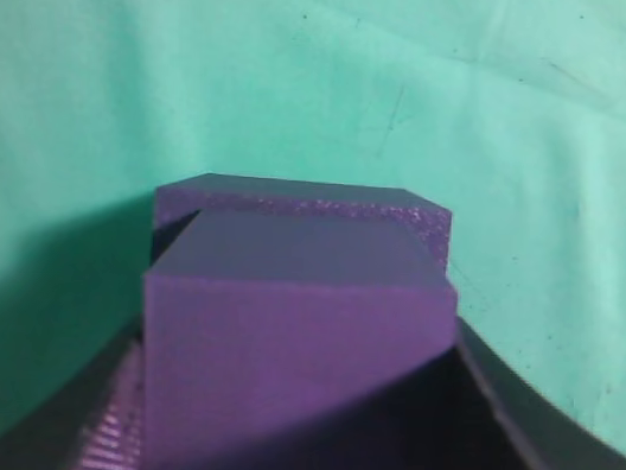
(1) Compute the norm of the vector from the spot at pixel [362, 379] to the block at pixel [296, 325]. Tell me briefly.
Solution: I get 0.014 metres.
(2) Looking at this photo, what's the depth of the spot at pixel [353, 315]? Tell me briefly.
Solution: It's roughly 0.098 metres from the lens.
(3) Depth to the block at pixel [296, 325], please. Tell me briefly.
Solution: 0.097 metres, roughly.
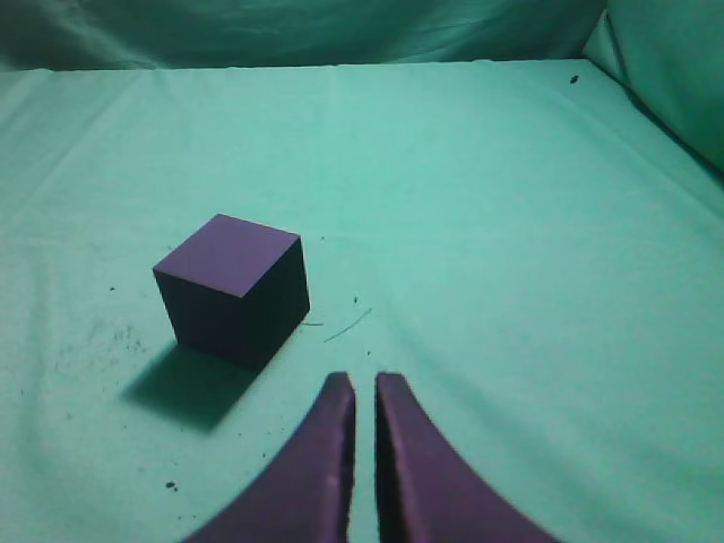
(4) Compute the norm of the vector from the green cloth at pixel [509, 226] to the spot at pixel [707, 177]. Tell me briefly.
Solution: I get 0.174 metres.
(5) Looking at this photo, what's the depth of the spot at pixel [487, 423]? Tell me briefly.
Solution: It's roughly 0.266 metres from the lens.
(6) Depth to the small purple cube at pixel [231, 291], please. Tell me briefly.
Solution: 0.263 metres, roughly.
